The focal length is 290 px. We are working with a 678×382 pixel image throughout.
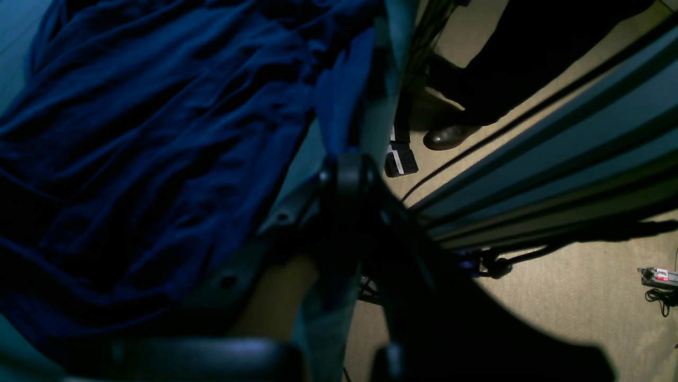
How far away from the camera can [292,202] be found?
95 mm

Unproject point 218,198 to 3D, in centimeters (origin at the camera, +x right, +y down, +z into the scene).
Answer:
(-12.3, 0.4, 27.9)

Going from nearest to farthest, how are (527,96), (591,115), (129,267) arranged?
1. (591,115)
2. (129,267)
3. (527,96)

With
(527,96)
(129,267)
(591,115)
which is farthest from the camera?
(527,96)

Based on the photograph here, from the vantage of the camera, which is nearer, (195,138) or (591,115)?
(591,115)

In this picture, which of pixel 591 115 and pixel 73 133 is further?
pixel 73 133

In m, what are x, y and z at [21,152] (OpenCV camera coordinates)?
(-0.311, -0.040, 0.270)

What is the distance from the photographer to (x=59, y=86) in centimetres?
29.0

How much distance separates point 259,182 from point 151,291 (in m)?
0.13

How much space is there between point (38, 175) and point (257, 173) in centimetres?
20.3

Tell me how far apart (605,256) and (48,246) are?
1619 millimetres

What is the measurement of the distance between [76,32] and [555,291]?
4.818 feet

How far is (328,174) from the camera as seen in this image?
0.11m

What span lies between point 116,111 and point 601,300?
1.57 meters

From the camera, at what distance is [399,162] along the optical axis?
1157mm

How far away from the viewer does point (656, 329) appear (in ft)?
3.62

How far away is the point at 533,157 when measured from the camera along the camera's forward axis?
19.7 cm

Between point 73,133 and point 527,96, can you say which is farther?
point 527,96

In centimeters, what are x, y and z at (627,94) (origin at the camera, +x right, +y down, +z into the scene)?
(14.4, -5.1, 14.4)

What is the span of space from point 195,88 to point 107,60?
0.10 m

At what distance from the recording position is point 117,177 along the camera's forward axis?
0.27 meters

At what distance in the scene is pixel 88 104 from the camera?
0.29 meters

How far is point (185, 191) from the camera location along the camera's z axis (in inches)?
10.93
